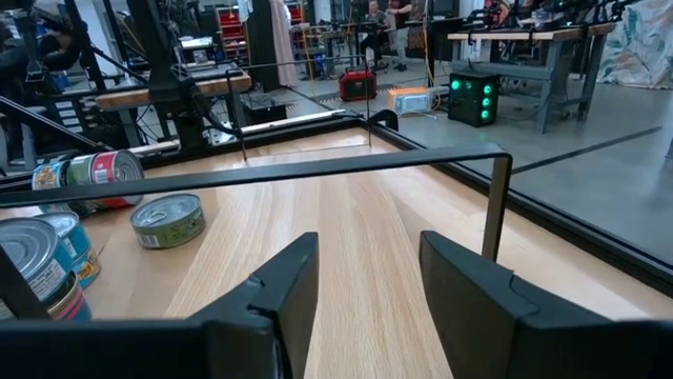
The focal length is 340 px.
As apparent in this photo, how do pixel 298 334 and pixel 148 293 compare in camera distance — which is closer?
pixel 298 334

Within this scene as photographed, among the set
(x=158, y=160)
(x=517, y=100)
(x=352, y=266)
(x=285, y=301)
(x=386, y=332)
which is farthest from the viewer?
(x=517, y=100)

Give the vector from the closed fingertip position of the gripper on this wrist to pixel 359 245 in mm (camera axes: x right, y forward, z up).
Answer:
(13, 221, -35)

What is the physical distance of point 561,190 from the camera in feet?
7.10

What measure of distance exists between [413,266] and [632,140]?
136.82 inches

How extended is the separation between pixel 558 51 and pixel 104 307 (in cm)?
362.4

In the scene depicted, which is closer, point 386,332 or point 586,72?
point 386,332

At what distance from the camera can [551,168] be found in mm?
2446

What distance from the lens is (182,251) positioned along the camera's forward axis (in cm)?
42.1

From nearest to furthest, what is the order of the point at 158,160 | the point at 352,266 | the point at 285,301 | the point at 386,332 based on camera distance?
1. the point at 285,301
2. the point at 386,332
3. the point at 352,266
4. the point at 158,160

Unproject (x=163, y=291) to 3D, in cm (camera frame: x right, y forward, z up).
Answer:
(-17.7, 35.3, -10.4)

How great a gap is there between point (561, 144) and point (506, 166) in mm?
3258

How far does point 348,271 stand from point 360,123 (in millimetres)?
595

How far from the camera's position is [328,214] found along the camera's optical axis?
397mm

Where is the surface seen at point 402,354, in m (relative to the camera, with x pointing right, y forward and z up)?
(0.043, 0.217, -0.104)

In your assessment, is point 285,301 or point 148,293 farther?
point 148,293

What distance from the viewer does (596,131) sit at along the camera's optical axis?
3032 mm

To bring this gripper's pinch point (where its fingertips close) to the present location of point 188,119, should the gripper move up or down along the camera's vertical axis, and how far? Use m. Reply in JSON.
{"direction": "up", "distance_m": 0.160}

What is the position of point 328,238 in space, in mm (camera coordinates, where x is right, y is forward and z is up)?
(-6, 347, -49)

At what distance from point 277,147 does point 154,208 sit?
0.34 meters

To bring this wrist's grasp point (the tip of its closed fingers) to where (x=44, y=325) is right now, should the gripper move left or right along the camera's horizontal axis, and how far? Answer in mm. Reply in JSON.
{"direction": "left", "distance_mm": 40}

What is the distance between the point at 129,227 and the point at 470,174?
49.3cm

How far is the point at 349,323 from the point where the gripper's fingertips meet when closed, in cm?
15.4

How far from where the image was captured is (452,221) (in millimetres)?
422

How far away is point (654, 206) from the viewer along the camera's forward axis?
1.89m

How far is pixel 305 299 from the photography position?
81 mm

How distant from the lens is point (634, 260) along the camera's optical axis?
31.7 cm
